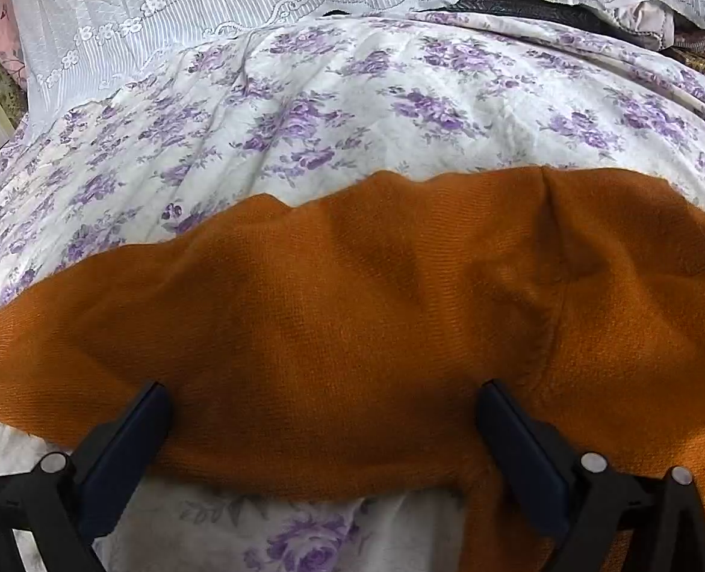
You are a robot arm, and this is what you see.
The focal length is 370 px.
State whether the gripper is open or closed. open
In this image, which is closer: the point at (472, 406) or the bedsheet at (341, 86)? Tell me briefly. The closer one is the point at (472, 406).
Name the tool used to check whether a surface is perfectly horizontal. a spirit level
Does the gap between the lens and the orange cardigan at (389, 321) exceed 4.8 centimetres? (yes/no) yes
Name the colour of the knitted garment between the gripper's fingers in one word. orange
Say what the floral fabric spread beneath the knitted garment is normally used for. covering a bed
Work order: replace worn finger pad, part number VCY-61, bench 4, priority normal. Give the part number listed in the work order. VCY-61
